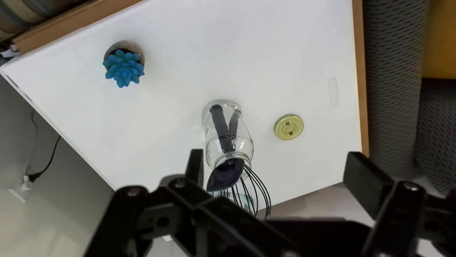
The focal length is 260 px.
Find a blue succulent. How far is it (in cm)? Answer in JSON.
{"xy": [125, 70], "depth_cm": 39.2}
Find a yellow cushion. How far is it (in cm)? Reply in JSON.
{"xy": [439, 63], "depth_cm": 66.9}
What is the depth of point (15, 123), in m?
0.870
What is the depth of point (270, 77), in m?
0.514
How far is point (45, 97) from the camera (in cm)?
48.3
